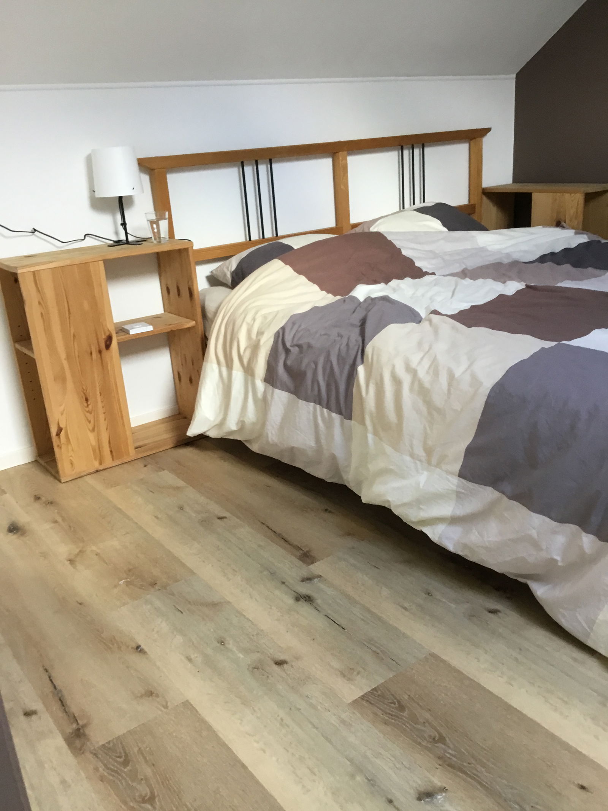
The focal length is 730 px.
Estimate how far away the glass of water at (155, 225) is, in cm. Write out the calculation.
Edges: (157, 211), (157, 243)
Physical size ≈ 11.1 cm
Size in the image = 243 - 211 = 32 px
Distance from the camera = focal length × physical size / size in the image = 730 × 11.1 / 32 = 253.2 cm
